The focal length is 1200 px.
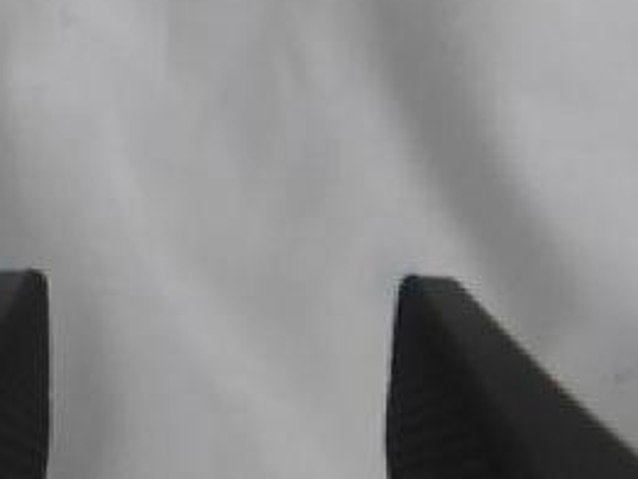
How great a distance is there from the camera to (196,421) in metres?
0.241

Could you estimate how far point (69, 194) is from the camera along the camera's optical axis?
0.762ft

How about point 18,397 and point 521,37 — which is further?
point 521,37

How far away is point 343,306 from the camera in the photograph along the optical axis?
0.244 m

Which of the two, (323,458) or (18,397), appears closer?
(18,397)

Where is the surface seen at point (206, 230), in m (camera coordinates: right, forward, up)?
(-0.022, 0.234, 0.001)

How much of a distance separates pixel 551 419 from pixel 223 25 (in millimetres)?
142

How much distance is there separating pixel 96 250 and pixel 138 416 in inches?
1.35

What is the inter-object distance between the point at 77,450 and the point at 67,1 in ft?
0.293

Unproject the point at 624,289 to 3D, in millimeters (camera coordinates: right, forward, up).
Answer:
(59, 247, -9)

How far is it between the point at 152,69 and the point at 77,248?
0.038 m

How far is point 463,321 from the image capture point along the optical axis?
0.111 metres

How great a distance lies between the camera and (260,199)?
0.235 m

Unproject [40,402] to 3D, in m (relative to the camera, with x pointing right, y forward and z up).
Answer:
(-0.026, 0.117, -0.015)

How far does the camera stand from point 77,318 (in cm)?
23.8

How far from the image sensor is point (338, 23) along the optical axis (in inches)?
8.97

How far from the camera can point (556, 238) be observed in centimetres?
24.3

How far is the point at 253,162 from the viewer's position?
0.233 meters

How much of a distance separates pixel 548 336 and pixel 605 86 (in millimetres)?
50
